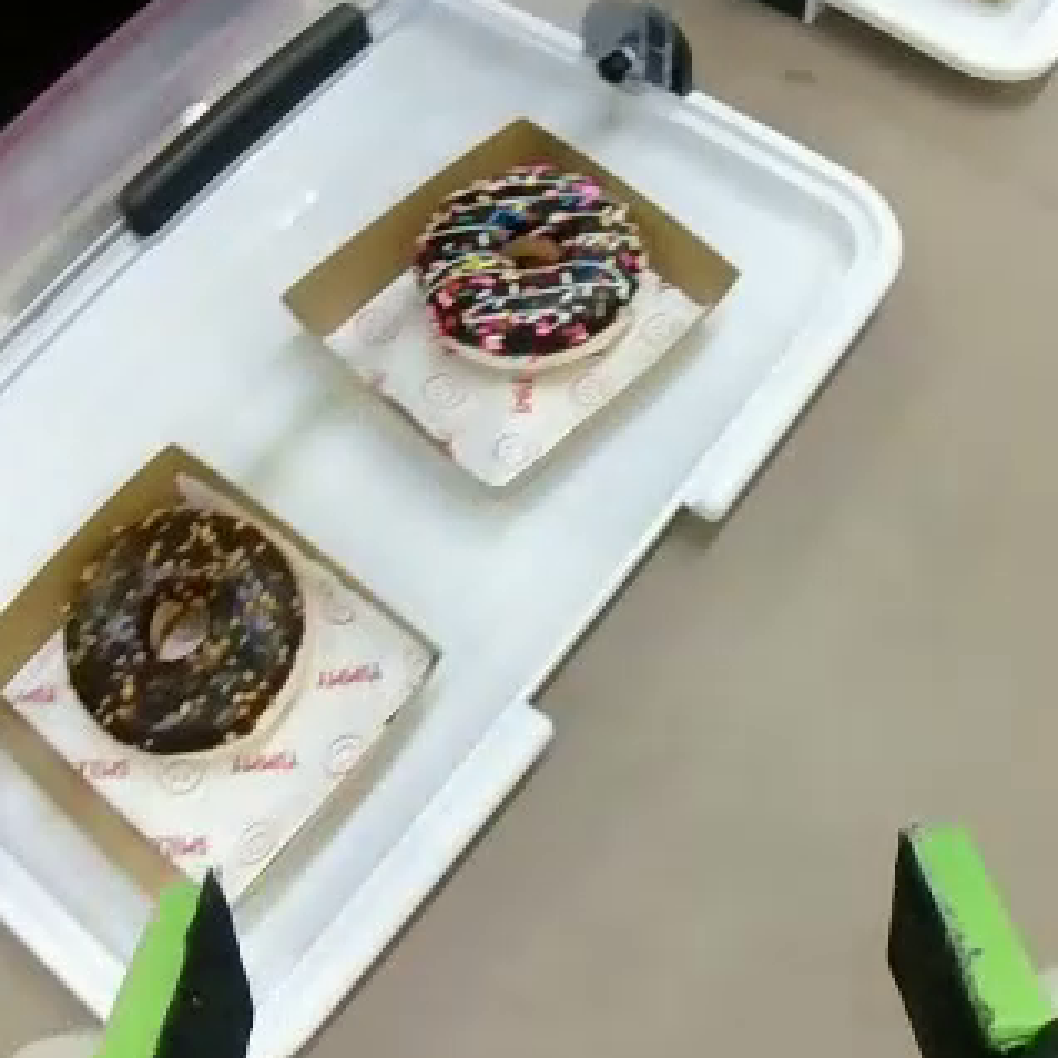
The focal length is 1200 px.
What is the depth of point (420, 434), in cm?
48.7
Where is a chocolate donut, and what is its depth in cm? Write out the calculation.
Location: (187, 610)
Opposite edges: (145, 750), (224, 513)
Size in pixels = √((224 − 145)² + (750 − 513)²) = 250 px
True size ≈ 9.2 cm
Depth = focal length × true size / size in pixels = 1200 × 9.2 / 250 = 44.2 cm
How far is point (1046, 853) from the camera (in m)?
0.412
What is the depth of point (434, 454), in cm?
48.4
